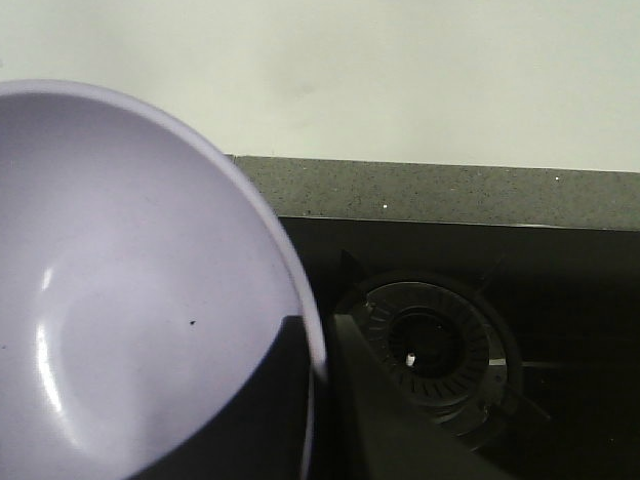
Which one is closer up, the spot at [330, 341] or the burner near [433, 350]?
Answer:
The spot at [330, 341].
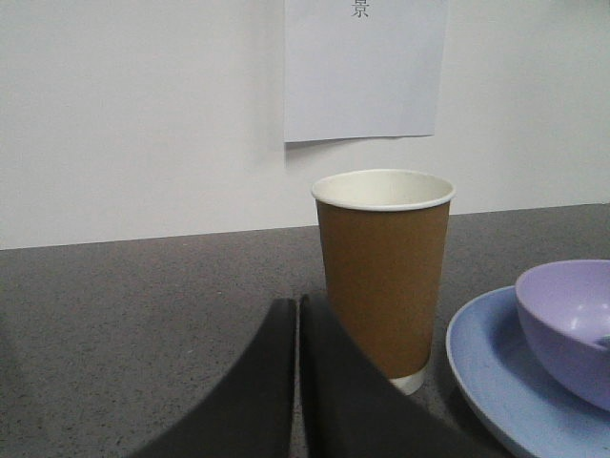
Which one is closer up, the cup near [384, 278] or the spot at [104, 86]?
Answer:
The cup near [384, 278].
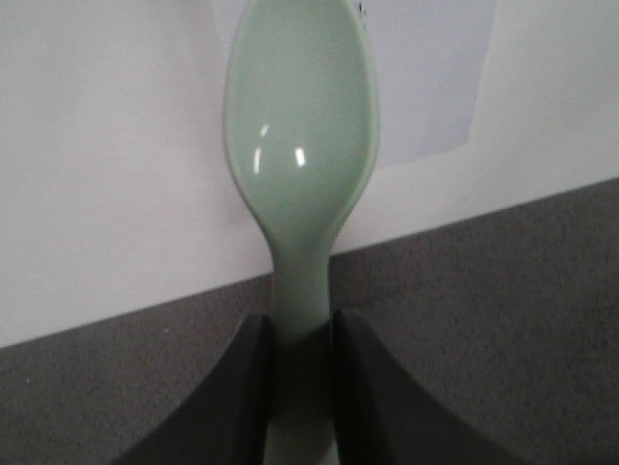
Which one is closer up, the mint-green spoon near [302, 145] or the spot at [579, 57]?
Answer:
The mint-green spoon near [302, 145].
